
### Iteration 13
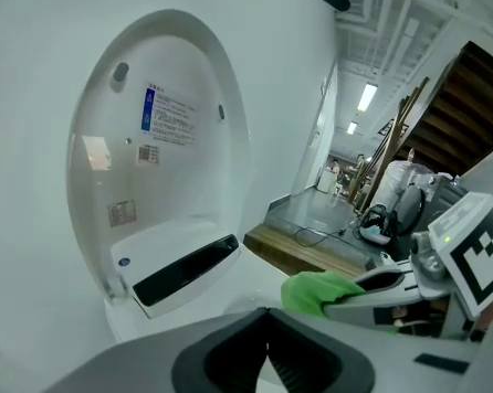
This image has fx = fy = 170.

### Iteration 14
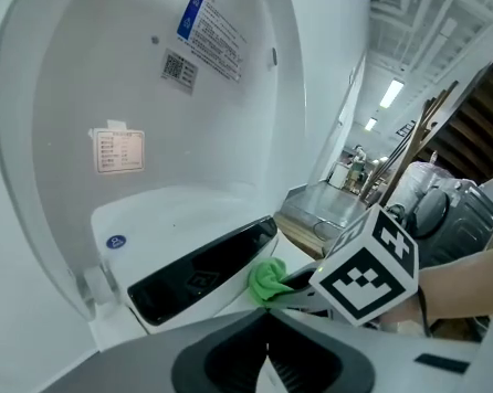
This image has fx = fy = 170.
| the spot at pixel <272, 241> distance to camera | 12.4 inches. |
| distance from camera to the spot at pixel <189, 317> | 5.3 inches. |
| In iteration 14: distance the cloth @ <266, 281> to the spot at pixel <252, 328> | 5.9 inches. |
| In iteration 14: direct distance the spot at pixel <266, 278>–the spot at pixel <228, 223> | 3.9 inches. |
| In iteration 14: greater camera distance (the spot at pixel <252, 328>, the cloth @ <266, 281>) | The cloth @ <266, 281>. |
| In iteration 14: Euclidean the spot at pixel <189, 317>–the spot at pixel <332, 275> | 5.5 inches. |
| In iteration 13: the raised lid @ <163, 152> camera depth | 12.4 inches. |
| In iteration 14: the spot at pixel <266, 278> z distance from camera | 8.5 inches. |
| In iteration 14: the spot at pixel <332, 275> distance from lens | 4.4 inches. |
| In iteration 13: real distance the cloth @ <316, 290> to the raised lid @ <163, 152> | 13.6 inches. |
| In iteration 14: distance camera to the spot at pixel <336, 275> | 4.3 inches. |
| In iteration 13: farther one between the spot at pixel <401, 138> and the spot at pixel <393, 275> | The spot at pixel <401, 138>. |
